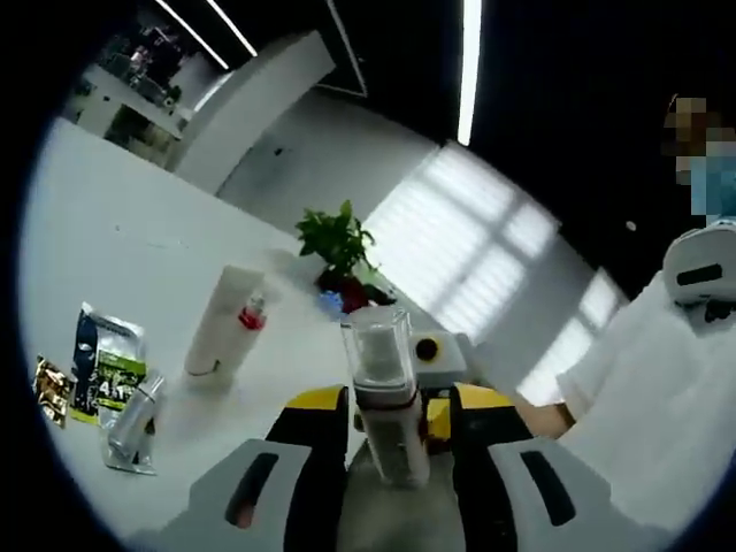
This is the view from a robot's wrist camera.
Given the surface at x=247, y=339 and the surface at x=459, y=131, return the one closer to the camera.
=> the surface at x=247, y=339
So how far away from us is the surface at x=343, y=152 in this picture? I need it in m.
=> 2.54 metres
I'd like the distance from the camera to the surface at x=500, y=263. I need it in m.
=> 2.25 metres
I'm trying to tell which is farther from the camera, the surface at x=386, y=300 or the surface at x=413, y=265.
=> the surface at x=413, y=265
dist the surface at x=386, y=300 to the surface at x=343, y=152? I need it in m.
=> 1.96 metres
